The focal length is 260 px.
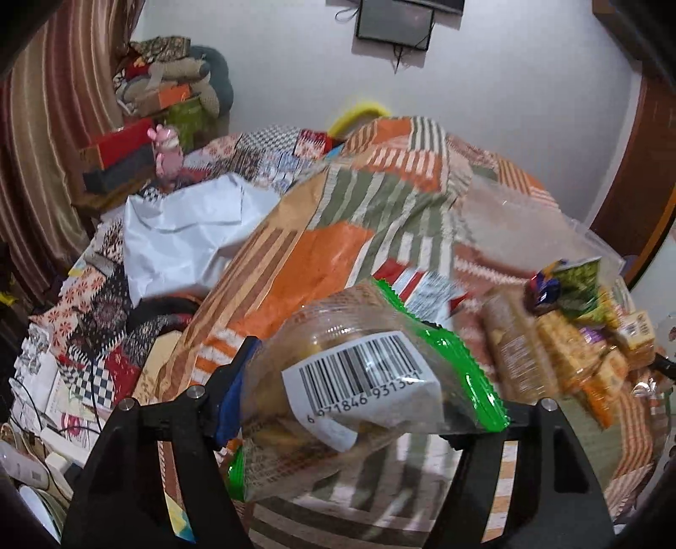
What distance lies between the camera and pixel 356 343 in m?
0.066

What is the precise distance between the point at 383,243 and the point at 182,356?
238mm

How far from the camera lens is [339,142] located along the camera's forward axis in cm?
91.7

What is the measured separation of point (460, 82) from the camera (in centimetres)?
110.1

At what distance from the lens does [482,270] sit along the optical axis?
0.273 metres

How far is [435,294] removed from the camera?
0.189 m

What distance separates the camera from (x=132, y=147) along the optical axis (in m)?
0.595

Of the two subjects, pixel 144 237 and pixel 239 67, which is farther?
pixel 239 67

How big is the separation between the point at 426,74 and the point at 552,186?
4.278 feet

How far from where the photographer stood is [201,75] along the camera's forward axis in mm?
990

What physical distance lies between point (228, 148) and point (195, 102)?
631 millimetres

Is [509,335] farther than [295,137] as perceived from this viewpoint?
No

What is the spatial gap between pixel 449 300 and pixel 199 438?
0.604ft

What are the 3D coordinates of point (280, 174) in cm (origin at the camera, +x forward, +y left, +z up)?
(85.0, 20.3, 34.4)

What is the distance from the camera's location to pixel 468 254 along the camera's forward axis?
0.286m

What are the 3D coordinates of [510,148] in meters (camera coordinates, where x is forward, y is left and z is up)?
(1.331, -1.168, 0.846)

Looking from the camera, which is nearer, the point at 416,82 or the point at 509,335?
the point at 509,335

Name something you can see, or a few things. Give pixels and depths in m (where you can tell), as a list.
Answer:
- white sheet (182, 237): 0.469 m
- clear barcoded snack bag (351, 380)
- green packet (465, 363): 0.069 m
